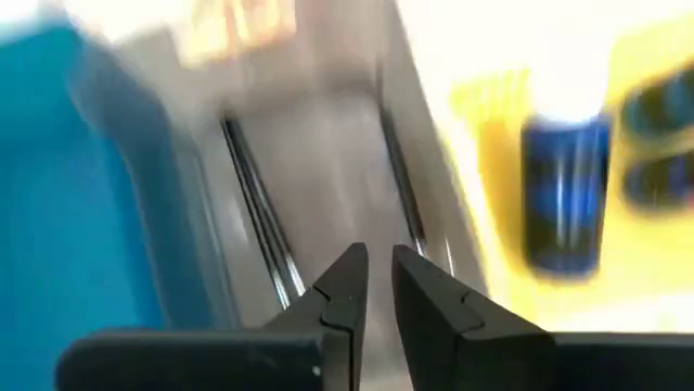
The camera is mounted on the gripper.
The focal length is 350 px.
- How far is it from the surface at (85, 24) over to the surface at (296, 204)?
- 19 cm
- Measure how far the surface at (497, 158) and the surface at (323, 125) are from each other.
- 10 cm
- Please determine whether the surface at (85, 24) is closer to the camera than the surface at (389, 240). Write 1 for yes and 0 for no.
- 0
- Estimate how far the surface at (485, 144) lies from the surface at (389, 240) in the physical scene.
- 8 cm
